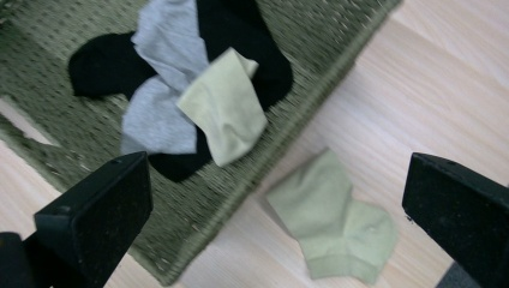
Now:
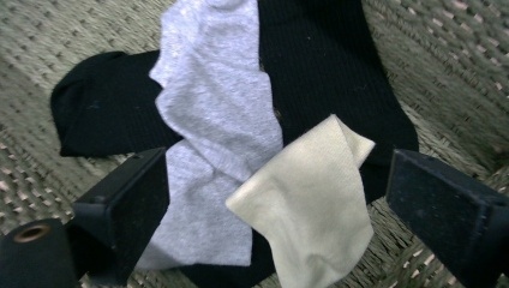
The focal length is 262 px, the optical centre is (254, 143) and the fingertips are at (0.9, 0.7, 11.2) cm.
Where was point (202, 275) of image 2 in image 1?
[164, 166]
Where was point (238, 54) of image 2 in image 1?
[185, 29]
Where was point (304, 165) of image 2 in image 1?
[218, 76]
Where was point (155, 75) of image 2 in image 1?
[133, 38]
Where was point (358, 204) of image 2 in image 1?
[252, 98]
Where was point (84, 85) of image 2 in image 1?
[90, 53]
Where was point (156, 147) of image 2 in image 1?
[136, 84]
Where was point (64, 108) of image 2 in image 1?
[77, 68]
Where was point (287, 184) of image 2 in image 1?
[209, 86]
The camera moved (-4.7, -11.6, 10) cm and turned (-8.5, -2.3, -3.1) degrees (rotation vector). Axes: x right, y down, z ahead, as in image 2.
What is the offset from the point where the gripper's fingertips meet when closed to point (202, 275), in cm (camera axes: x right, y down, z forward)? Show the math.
In image 1: (164, 166)
Lens distortion: small
With the camera's turn undone = (164, 166) rotated by (8.5, 2.3, 3.1) degrees = (176, 122)
Parallax in y = 122 - 275 = -153 px
Pixels from centre = 122 - 143 = -21 px
Depth = (focal length × move down - pixels from centre × move ahead) / parallax = (262 × (-11.6) - (-21) × 10) / (-153) = (-3039.2 - (-210)) / (-153) = -2829.2 / (-153) = 18.5 cm
Right of the camera = (x - centre x) × depth / focal length = (202 - 254) × 18.5 / 262 = -3.7 cm
Down from the camera = (y - centre y) × depth / focal length = (275 - 143) × 18.5 / 262 = 9.3 cm
From the fingertips = (right, down, depth) - fingertips = (-3.7, 9.3, 18.5) - (0.9, 0.7, 11.2) = (-4.6, 8.6, 7.3) cm
Would closing now pinch that exact spot? no
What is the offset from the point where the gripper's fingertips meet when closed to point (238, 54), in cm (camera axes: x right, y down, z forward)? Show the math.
In image 1: (185, 29)
Lens distortion: small
With the camera's turn undone = (185, 29) rotated by (8.5, 2.3, 3.1) degrees = (199, -23)
Parallax in y = -23 - 54 = -77 px
Pixels from centre = -23 - 143 = -166 px
Depth = (focal length × move down - pixels from centre × move ahead) / parallax = (262 × (-11.6) - (-166) × 10) / (-77) = (-3039.2 - (-1660)) / (-77) = -1379.2 / (-77) = 17.9 cm
Right of the camera = (x - centre x) × depth / focal length = (238 - 254) × 17.9 / 262 = -1.1 cm
Down from the camera = (y - centre y) × depth / focal length = (54 - 143) × 17.9 / 262 = -6.1 cm
From the fingertips = (right, down, depth) - fingertips = (-1.1, -6.1, 17.9) - (0.9, 0.7, 11.2) = (-2.0, -6.8, 6.7) cm
Would closing now pinch that exact spot? no
